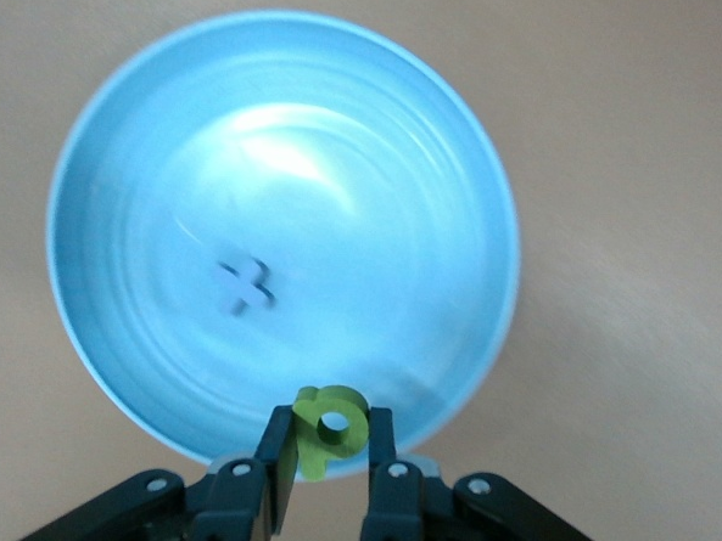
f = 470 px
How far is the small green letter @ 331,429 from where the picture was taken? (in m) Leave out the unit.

0.154

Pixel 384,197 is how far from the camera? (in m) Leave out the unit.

0.212

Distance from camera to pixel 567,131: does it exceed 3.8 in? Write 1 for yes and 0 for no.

1

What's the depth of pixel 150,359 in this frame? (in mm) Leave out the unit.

224

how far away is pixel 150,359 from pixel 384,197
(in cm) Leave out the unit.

13.5

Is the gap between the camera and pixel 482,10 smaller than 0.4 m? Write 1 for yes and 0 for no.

1

